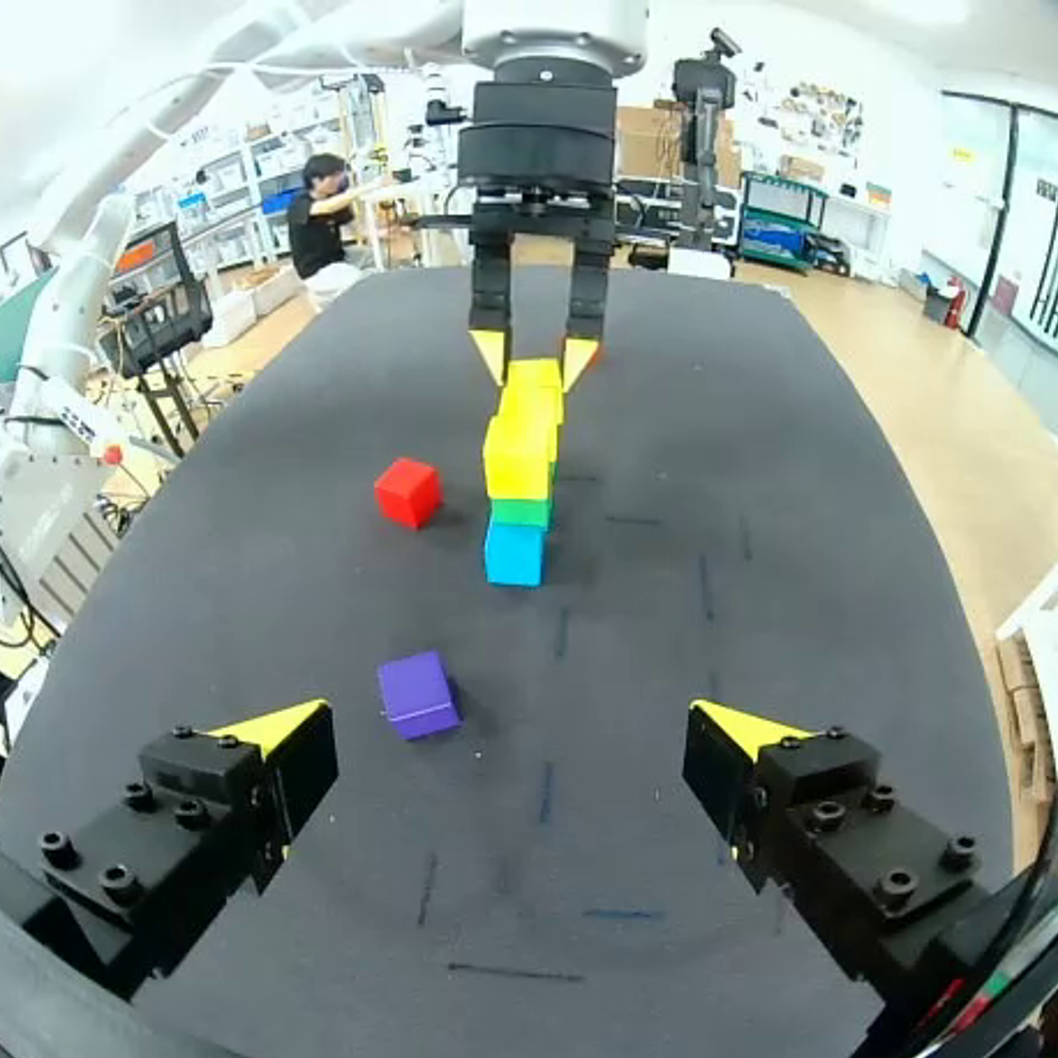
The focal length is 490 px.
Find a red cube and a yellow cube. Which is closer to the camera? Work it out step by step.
Red cube: at (407, 490), depth ≈ 29.8 cm
Yellow cube: at (516, 456), depth ≈ 22.7 cm
Compare the depths: 22.7 < 29.8
Answer: yellow cube
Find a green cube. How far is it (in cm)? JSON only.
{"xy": [530, 513], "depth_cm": 25.9}
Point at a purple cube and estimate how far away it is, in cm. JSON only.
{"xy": [412, 682], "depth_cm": 21.2}
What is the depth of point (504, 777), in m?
0.209
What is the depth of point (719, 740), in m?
0.076
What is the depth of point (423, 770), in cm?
21.2
